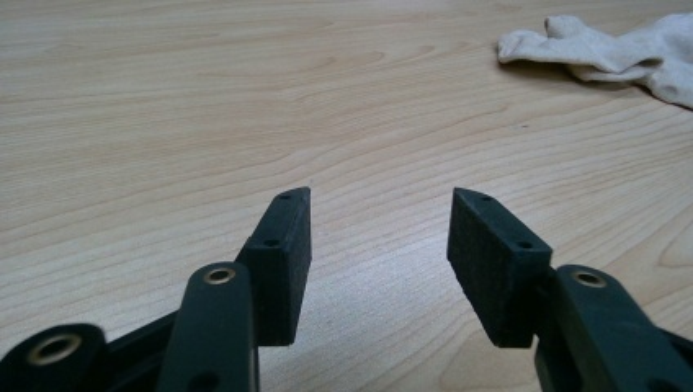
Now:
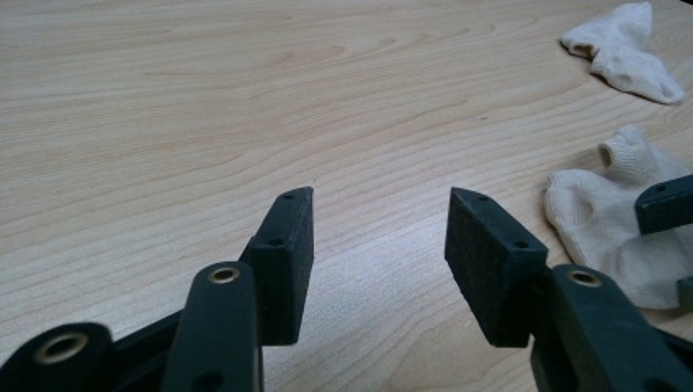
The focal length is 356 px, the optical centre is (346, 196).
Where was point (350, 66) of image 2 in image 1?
[391, 71]
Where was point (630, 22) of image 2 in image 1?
[676, 32]
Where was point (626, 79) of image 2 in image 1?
[672, 90]
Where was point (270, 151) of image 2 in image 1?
[317, 151]
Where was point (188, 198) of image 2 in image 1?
[241, 193]
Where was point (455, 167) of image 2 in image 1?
[498, 173]
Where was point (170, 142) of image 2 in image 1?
[222, 140]
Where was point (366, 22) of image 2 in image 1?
[405, 29]
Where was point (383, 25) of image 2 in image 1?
[421, 32]
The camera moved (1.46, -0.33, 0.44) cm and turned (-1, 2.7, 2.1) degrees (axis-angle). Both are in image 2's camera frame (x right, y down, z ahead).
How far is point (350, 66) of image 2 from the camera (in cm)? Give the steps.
Same point in image 1: (391, 71)
Lens distortion: small
Corrected for the turn = (391, 71) rotated by (1, -2.7, -2.1) degrees = (370, 63)
Disparity in x = 370 − 350 = 20 px
Pixels from centre = 370 − 346 = 24 px
Depth = (focal length × move right − pixels from centre × move ahead) / disparity = (356 × 1.46 − 24 × 0.44) / 20 = (519.76 − 10.56) / 20 = 509.2 / 20 = 25.5 cm
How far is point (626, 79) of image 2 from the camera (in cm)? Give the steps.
Same point in image 1: (672, 90)
Lens distortion: small
Corrected for the turn = (672, 90) rotated by (1, -2.7, -2.1) degrees = (640, 76)
Disparity in x = 640 − 626 = 14 px
Pixels from centre = 640 − 346 = 294 px
Depth = (focal length × move right − pixels from centre × move ahead) / disparity = (356 × 1.46 − 294 × 0.44) / 14 = (519.76 − 129.36) / 14 = 390.4 / 14 = 27.9 cm
